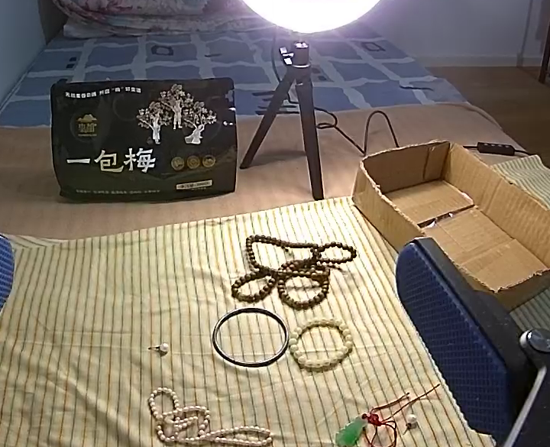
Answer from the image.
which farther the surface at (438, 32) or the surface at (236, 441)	the surface at (438, 32)
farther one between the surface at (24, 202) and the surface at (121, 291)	the surface at (24, 202)
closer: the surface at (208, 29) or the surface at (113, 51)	the surface at (113, 51)
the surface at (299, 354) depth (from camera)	42.2 centimetres
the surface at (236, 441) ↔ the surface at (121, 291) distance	20.2 centimetres
